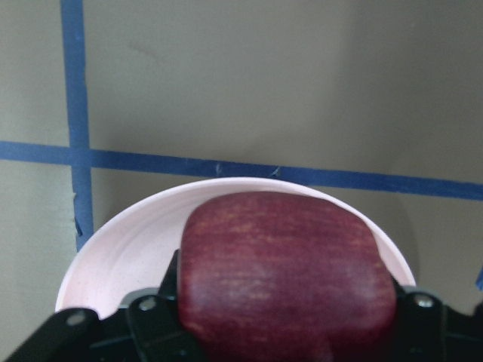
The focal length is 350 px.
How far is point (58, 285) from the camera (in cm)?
21.0
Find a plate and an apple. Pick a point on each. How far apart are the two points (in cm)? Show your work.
Plate: pixel (124, 258), depth ≈ 19.3 cm
Apple: pixel (285, 282), depth ≈ 10.6 cm
Offset in the image plane ≈ 7.9 cm
Depth offset = 19.3 - 10.6 = 8.7 cm
Distance = sqrt(offset in the image plane^2 + depth offset^2) = sqrt(7.9^2 + 8.7^2) = 11.8 cm
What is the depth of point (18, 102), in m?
0.17
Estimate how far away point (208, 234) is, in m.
0.12
